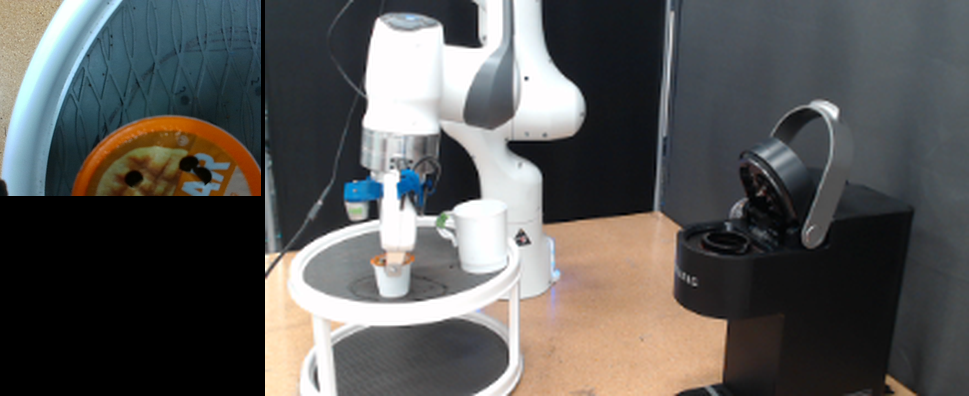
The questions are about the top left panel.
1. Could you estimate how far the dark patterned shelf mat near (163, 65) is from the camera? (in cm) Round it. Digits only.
10
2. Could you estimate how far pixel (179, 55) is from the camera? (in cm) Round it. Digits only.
10
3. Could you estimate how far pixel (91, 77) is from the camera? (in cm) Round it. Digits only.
11
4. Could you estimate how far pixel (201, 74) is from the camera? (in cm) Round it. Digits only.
10
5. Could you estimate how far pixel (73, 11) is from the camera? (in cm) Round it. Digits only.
10
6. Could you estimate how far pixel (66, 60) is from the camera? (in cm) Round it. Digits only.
10
